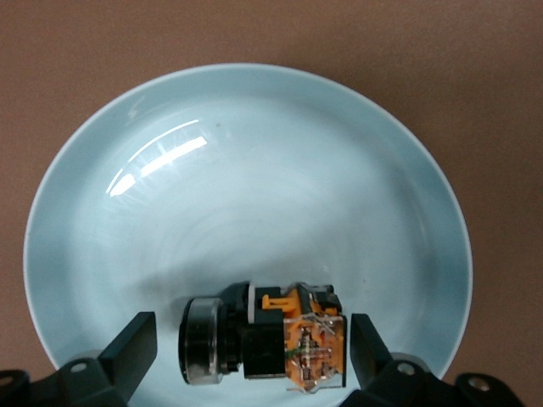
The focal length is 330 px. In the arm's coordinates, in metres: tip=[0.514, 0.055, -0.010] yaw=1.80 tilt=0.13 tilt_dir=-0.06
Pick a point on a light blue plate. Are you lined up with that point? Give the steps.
Light blue plate: pixel (219, 175)
Where the gripper would land: (253, 331)
Offset right in the image ≈ -0.011 m
Offset up in the image ≈ 0.080 m
Image right, in the arm's axes = (cos(yaw), sin(yaw)) = (cos(1.80), sin(1.80)) = (-0.227, 0.974)
Image up, in the arm's axes = (-sin(yaw), cos(yaw)) = (-0.974, -0.227)
Move = offset right × image right + offset up × image up = -0.011 × (-0.227, 0.974) + 0.080 × (-0.974, -0.227) = (-0.075, -0.029) m
New position = tip + move = (0.514, 0.055) + (-0.075, -0.029) = (0.439, 0.026) m
Length of the move = √((-0.075)² + (-0.029)²) = 0.080 m
Lined up (within 0.02 m)? 0.080 ≥ 0.02, so no
